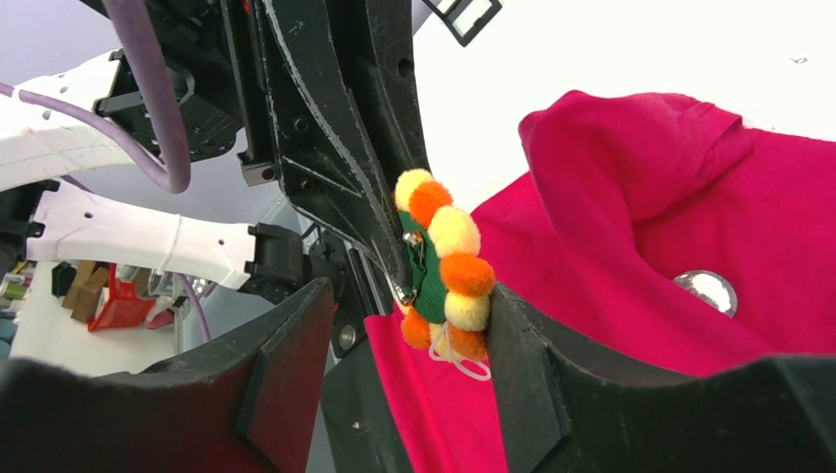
> Compute the lateral displacement of the red cloth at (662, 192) from the center of the fingertips. I need it in cm. No need to be exact.
Right 18 centimetres.
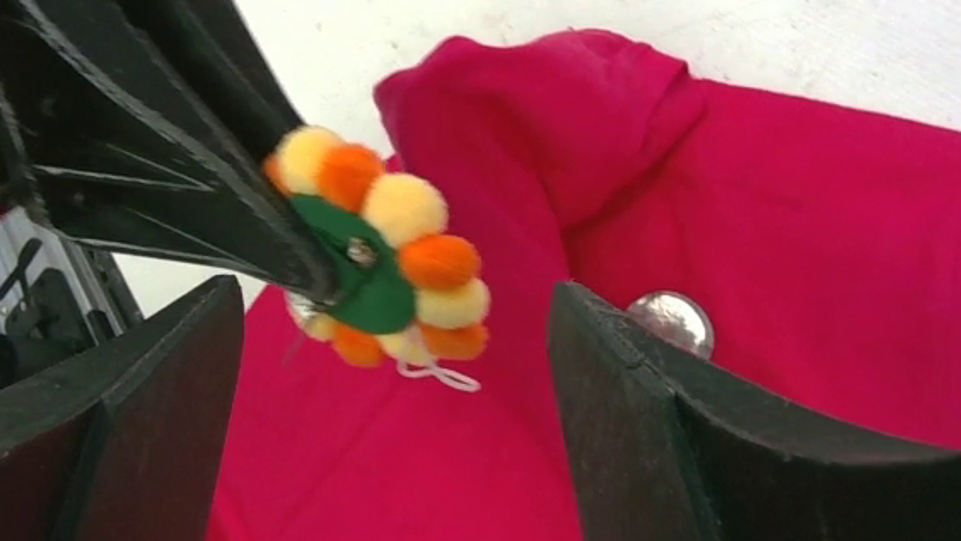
> Compute the lateral displacement of the red cloth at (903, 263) from the center of the fingertips. I need it in cm. No need to be exact.
Right 21 centimetres.
